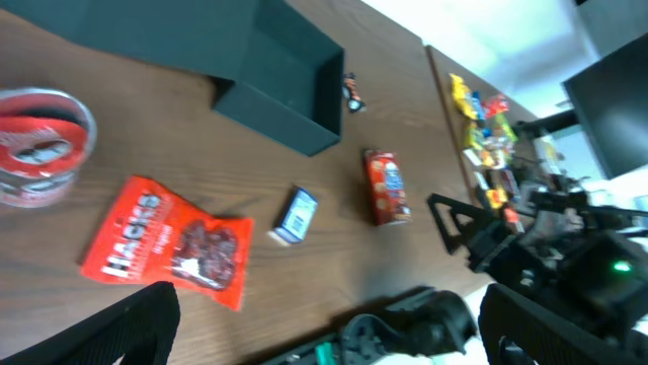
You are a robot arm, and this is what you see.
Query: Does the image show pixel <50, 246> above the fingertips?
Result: yes
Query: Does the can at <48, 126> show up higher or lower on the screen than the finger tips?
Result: higher
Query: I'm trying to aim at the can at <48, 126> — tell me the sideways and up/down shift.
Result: left: 212 millimetres / up: 2 millimetres
